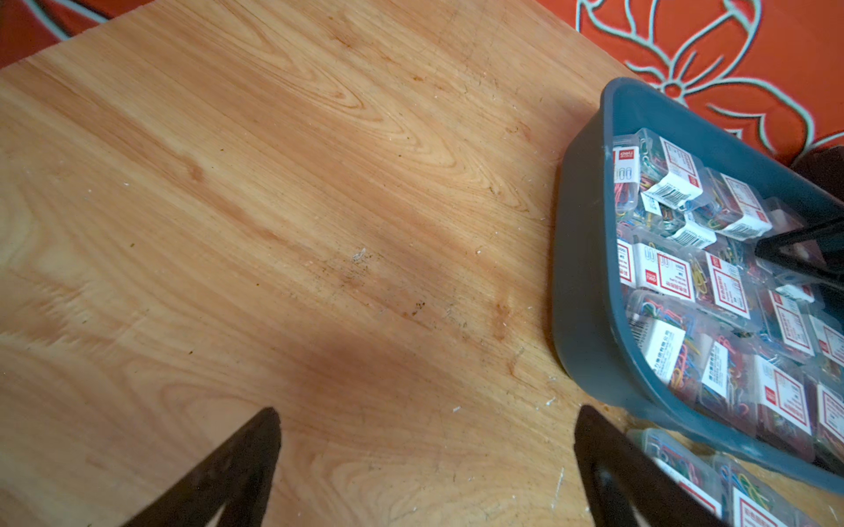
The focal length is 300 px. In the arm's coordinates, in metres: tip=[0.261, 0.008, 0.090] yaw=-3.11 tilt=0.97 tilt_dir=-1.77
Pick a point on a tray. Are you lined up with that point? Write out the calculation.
Tray: pixel (589, 273)
Where the gripper would land if it went straight down: (381, 418)
Error right in the image: about 0.110 m
Error up in the image: about 0.073 m
Image right, in the arm's axes = (cos(yaw), sin(yaw)) = (cos(-3.11), sin(-3.11)) = (-1.000, -0.032)
Image up, in the arm's axes = (-sin(yaw), cos(yaw)) = (0.032, -1.000)
Move = error right * image right + error up * image up = 0.110 * (-1.000, -0.032) + 0.073 * (0.032, -1.000) = (-0.108, -0.077) m
New position = tip + move = (0.261, 0.008) + (-0.108, -0.077) = (0.153, -0.069) m
Distance to move = sqrt((-0.108)^2 + (-0.077)^2) = 0.133 m
Lined up (within 0.02 m)? 0.133 >= 0.02, so no
